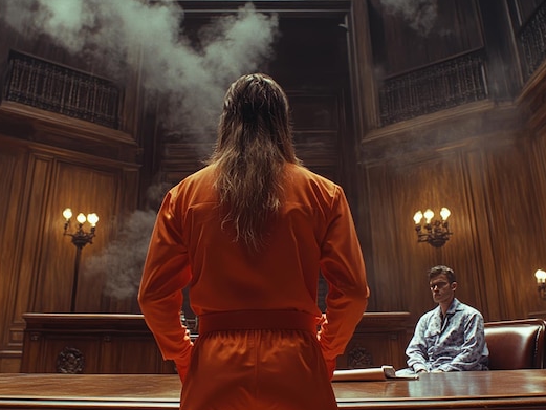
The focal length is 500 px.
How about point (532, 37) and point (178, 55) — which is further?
point (178, 55)

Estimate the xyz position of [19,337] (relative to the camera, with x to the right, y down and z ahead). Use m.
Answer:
(-3.04, 1.58, 5.93)

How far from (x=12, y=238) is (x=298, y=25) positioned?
5.35 m

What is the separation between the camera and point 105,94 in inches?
294

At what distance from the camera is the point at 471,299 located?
20.7 ft

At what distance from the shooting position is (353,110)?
777 cm

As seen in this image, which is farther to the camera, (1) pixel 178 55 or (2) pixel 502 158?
(1) pixel 178 55

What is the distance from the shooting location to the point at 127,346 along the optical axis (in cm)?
435

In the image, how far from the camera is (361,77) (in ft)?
25.3

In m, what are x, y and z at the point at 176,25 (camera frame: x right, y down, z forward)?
(-1.55, -2.87, 8.02)

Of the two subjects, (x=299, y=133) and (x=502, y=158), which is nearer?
(x=502, y=158)

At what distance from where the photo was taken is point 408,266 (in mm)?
6715

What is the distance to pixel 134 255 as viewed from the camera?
6.93m

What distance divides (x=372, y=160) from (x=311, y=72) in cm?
234

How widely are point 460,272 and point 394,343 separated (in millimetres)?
2252

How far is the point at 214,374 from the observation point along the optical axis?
1089 millimetres

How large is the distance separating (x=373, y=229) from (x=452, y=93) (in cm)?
220

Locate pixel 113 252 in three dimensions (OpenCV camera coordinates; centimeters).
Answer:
(-219, 65, 686)

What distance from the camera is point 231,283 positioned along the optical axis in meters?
1.16

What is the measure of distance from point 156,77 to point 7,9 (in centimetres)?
226

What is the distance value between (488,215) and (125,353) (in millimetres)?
4614
